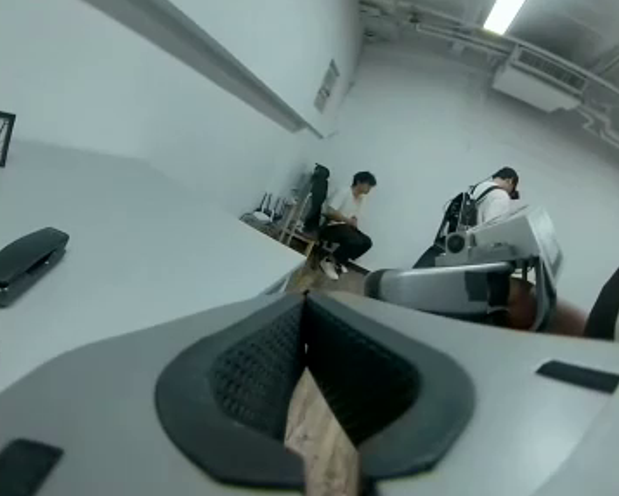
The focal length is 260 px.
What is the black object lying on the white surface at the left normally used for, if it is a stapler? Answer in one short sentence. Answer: A stapler is used for fastening sheets of paper together.
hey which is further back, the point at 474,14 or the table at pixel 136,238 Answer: the point at 474,14
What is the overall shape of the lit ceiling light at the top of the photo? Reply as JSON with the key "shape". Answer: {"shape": "long rectangle"}
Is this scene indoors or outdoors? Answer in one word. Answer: Indoors
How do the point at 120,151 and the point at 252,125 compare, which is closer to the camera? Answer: the point at 120,151
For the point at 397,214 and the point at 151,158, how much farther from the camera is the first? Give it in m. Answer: 2.01 metres
